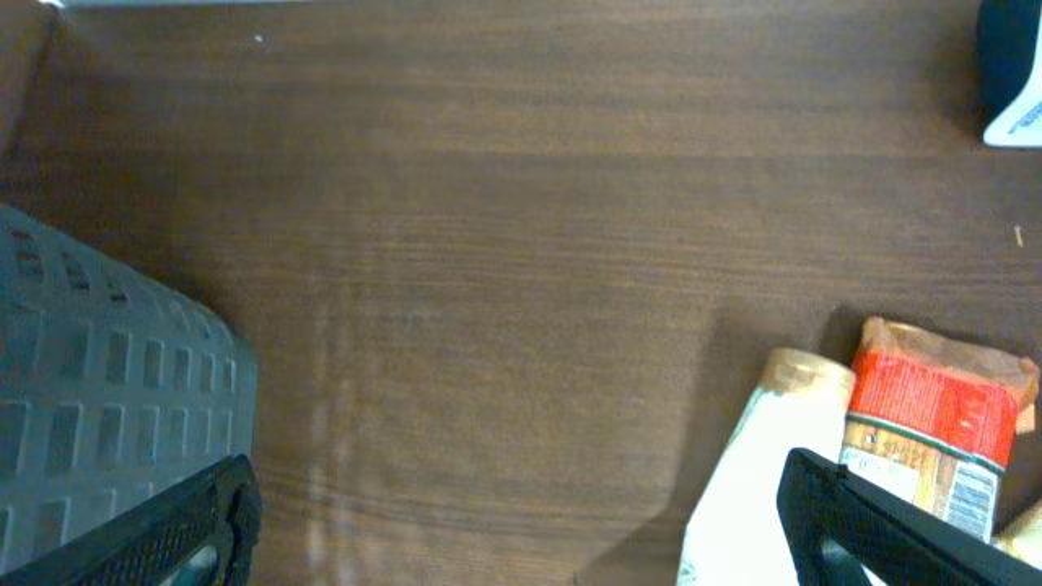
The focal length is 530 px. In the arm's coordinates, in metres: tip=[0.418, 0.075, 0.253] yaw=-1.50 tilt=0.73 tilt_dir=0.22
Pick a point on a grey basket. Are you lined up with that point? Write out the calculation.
Grey basket: pixel (127, 368)
Going straight down, the gripper lands at: (570, 452)
Offset right in the image ≈ -0.204 m
Offset up in the image ≈ 0.037 m
Image right, in the arm's axes = (cos(yaw), sin(yaw)) = (cos(-1.50), sin(-1.50)) = (0.071, -0.997)
Image up, in the arm's axes = (-sin(yaw), cos(yaw)) = (0.997, 0.071)
Move = offset right · image right + offset up · image up = -0.204 · (0.071, -0.997) + 0.037 · (0.997, 0.071) = (0.022, 0.206) m
Goal = tip + move = (0.418, 0.075) + (0.022, 0.206) = (0.440, 0.281) m
Length of the move = √(0.022² + 0.206²) = 0.207 m
Lined up (within 0.02 m)? 0.207 ≥ 0.02, so no
